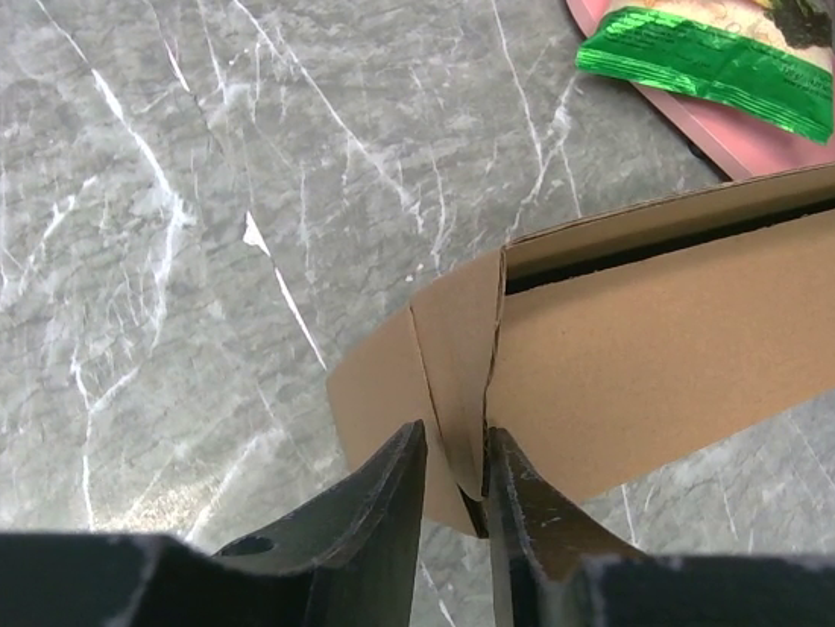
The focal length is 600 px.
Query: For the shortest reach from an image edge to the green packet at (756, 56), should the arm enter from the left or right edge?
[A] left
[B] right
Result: [B]
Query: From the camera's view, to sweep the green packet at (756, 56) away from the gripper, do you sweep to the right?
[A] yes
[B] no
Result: [A]
